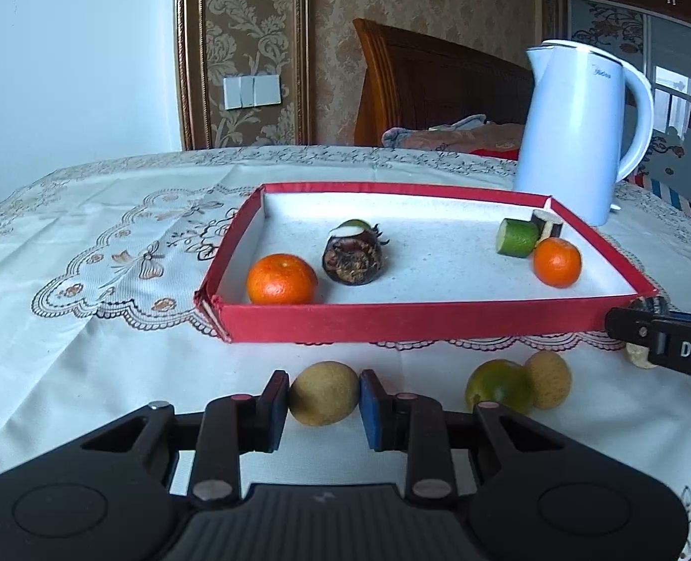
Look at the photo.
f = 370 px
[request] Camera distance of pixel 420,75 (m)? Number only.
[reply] 1.289
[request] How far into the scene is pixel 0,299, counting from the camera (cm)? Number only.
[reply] 23.3
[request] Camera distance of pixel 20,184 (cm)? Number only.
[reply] 71.5
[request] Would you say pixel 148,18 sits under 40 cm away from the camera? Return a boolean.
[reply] False
